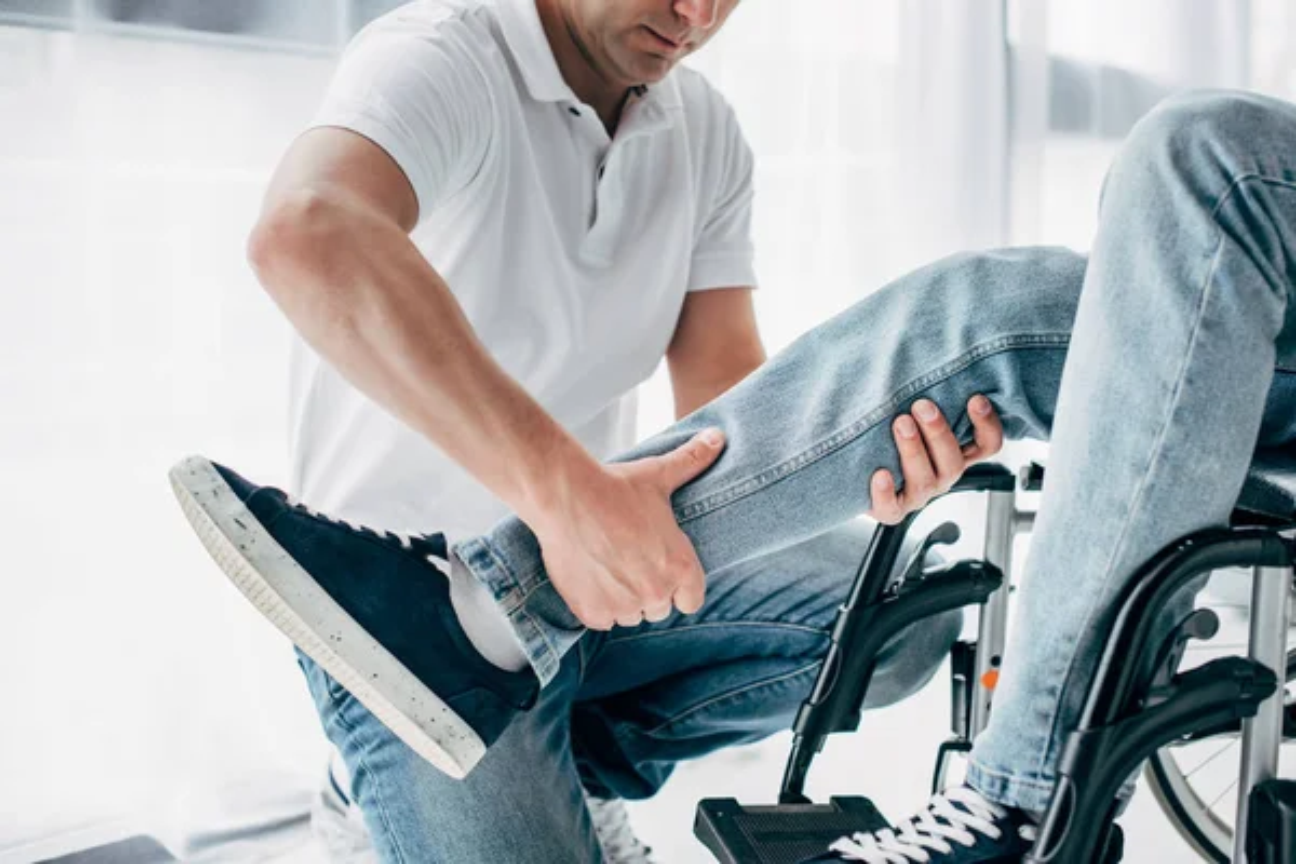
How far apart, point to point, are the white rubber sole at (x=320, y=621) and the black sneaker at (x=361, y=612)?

approximately 3 cm

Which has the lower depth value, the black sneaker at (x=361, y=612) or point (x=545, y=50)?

the black sneaker at (x=361, y=612)

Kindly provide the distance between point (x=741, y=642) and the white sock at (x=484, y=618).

approximately 42 cm

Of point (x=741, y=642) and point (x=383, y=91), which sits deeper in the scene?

point (x=741, y=642)

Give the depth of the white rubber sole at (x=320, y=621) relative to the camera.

approximately 134 cm

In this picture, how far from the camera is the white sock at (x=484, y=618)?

approximately 140 cm

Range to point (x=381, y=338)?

approximately 133 cm

